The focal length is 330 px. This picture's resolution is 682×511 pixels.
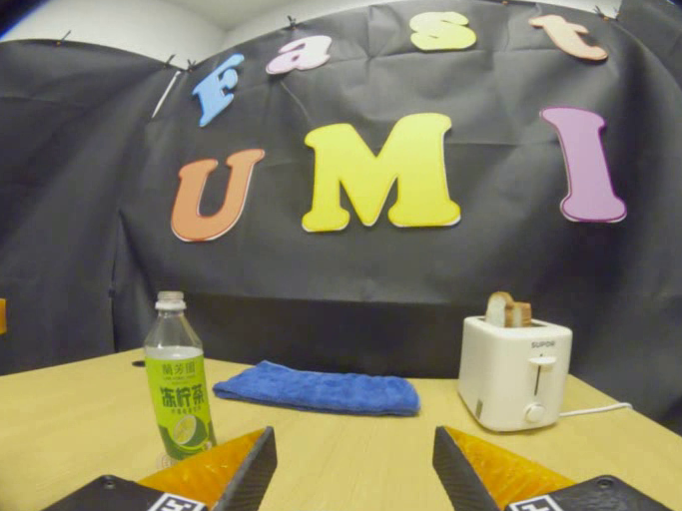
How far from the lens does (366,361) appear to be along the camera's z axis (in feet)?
2.099

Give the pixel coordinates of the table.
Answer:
[46, 424]

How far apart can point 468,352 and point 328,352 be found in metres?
0.315

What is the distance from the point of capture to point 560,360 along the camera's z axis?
31.6 centimetres

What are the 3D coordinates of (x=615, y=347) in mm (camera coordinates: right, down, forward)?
(564, 194, 442)

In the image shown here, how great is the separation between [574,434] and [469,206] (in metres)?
0.506

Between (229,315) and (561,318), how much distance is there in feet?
2.493

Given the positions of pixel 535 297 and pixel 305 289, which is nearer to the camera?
pixel 535 297

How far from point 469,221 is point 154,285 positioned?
87.9 cm

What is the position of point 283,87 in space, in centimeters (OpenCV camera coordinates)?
(-18.2, -58.7, 83.2)

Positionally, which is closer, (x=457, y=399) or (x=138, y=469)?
(x=138, y=469)

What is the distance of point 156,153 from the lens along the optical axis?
3.137 ft

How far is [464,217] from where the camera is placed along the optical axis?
1.967 feet

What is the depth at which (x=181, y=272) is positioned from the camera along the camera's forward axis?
81.1 cm

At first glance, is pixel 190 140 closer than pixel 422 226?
No

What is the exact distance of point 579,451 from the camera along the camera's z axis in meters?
0.229

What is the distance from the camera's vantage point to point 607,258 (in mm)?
467

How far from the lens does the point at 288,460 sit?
0.288 metres
